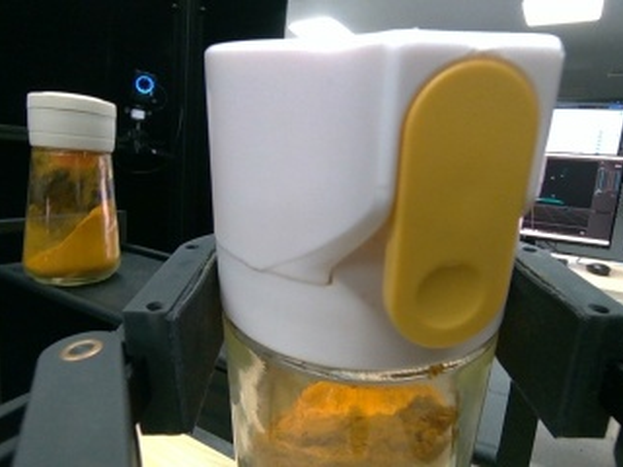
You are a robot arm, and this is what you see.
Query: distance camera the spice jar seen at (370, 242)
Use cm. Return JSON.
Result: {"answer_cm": 6.3}
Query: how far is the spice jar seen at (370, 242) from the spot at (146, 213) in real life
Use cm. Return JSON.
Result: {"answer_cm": 145.8}
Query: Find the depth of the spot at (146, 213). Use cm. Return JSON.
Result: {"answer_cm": 140.9}
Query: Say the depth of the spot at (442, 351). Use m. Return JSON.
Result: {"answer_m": 0.071}
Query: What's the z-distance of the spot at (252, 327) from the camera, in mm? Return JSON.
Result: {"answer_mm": 77}
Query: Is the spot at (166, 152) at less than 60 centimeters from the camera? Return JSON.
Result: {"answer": false}
